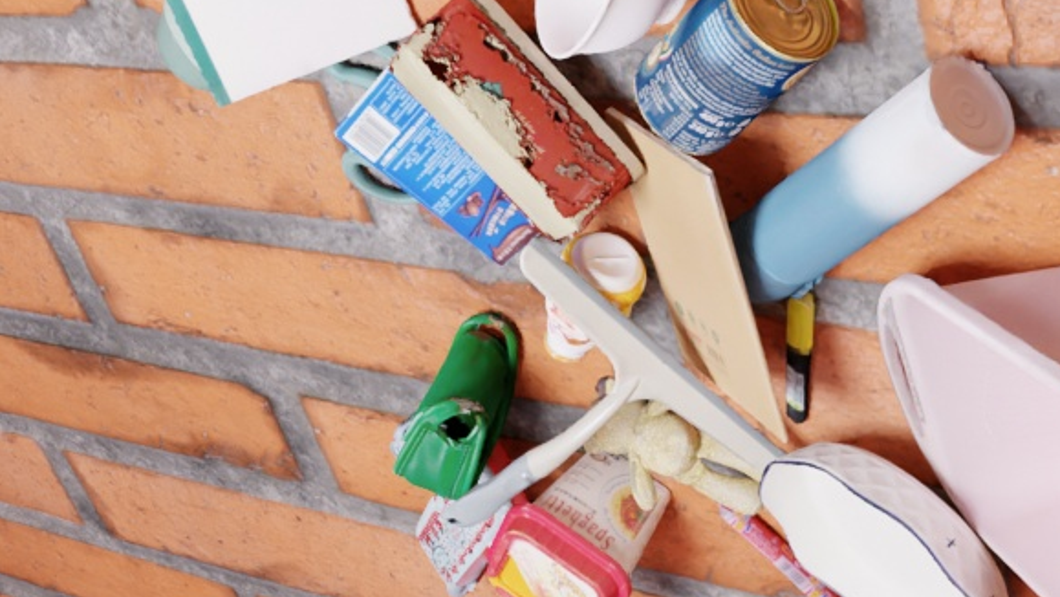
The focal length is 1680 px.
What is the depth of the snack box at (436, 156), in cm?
119.5
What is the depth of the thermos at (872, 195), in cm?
101.6
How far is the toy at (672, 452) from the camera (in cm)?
126.7
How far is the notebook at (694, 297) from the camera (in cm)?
111.5
